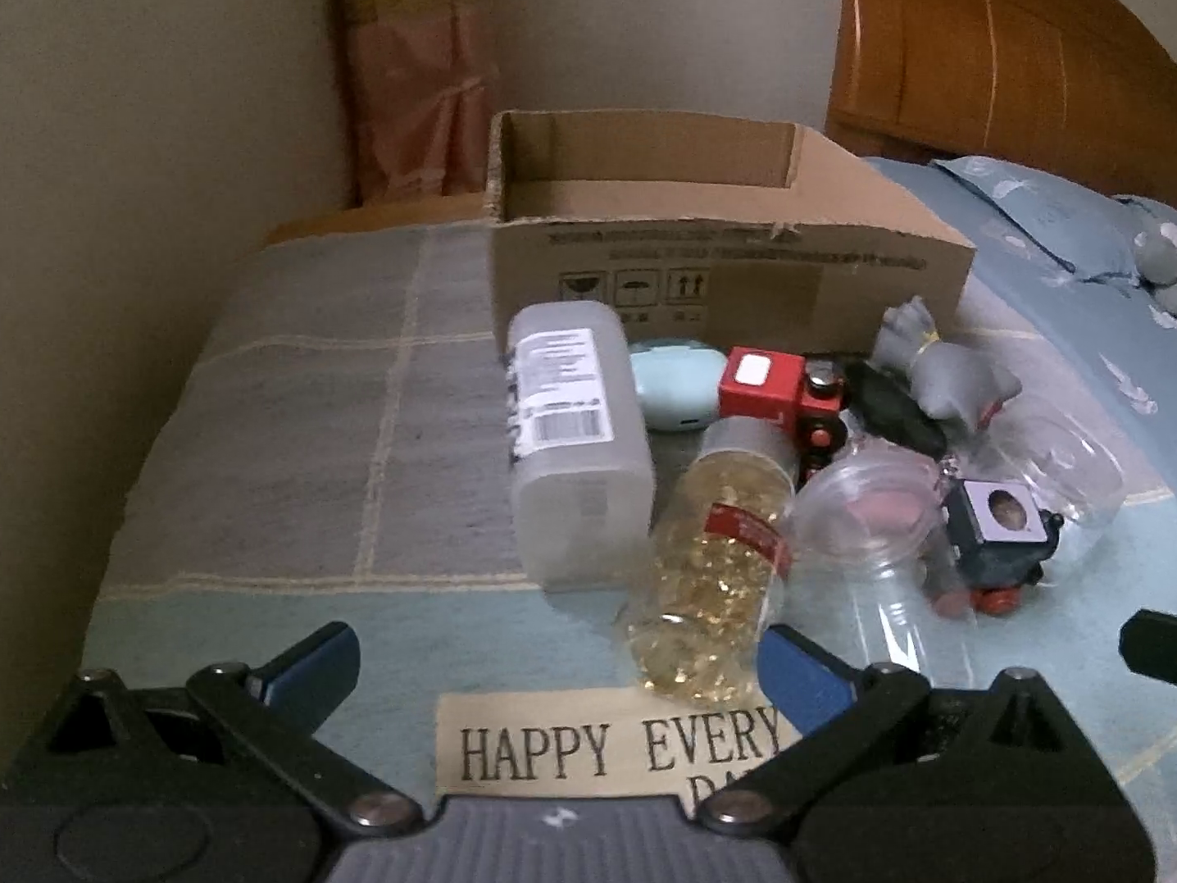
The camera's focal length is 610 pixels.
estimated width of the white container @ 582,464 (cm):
3.9
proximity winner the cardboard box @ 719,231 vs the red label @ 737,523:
red label
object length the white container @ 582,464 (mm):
100
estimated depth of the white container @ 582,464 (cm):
16.7
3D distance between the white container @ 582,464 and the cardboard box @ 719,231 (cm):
13.9
